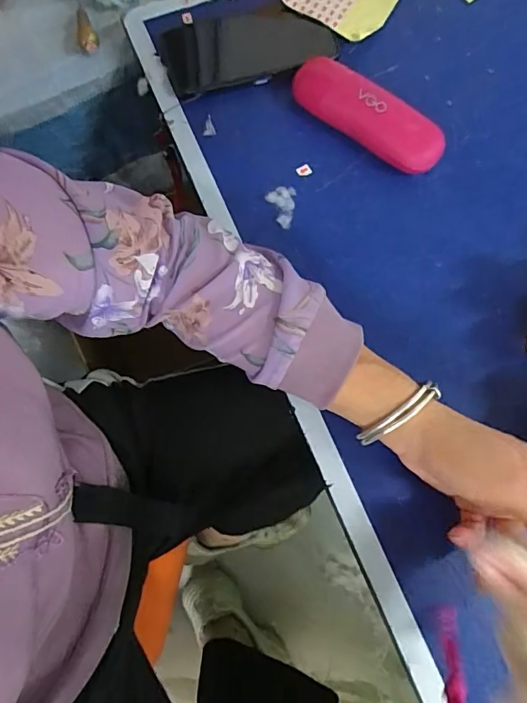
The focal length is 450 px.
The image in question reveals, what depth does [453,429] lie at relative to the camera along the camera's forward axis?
0.985ft

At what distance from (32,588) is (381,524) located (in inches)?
9.87

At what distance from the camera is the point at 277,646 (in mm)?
799

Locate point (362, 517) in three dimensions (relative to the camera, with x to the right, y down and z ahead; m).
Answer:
(0.076, 0.128, 0.361)

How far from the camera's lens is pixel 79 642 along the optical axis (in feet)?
1.271

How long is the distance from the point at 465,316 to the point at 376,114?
0.197 meters

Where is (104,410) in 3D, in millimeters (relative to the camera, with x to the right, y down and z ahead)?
(-178, 66, 502)

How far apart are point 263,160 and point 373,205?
0.110 meters

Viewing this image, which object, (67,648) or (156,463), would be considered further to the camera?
(156,463)

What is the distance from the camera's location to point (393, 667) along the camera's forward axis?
2.555 feet

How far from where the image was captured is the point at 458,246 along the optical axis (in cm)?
40.7

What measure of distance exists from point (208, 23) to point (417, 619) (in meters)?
0.556

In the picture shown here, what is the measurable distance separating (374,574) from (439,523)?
2.48 inches

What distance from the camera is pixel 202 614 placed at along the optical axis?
73.0cm

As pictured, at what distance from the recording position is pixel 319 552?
854 millimetres

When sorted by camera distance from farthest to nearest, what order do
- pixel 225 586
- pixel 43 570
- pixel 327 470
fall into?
1. pixel 225 586
2. pixel 327 470
3. pixel 43 570

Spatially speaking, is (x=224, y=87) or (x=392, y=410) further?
(x=224, y=87)

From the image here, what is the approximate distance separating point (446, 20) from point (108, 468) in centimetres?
56.8

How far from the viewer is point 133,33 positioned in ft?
1.440

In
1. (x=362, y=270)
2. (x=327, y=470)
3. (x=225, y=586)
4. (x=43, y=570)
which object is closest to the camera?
(x=43, y=570)

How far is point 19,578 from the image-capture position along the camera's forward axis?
27.3 cm

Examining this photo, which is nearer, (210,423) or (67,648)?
(67,648)

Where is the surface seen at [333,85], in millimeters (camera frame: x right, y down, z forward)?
(63, -243, 410)
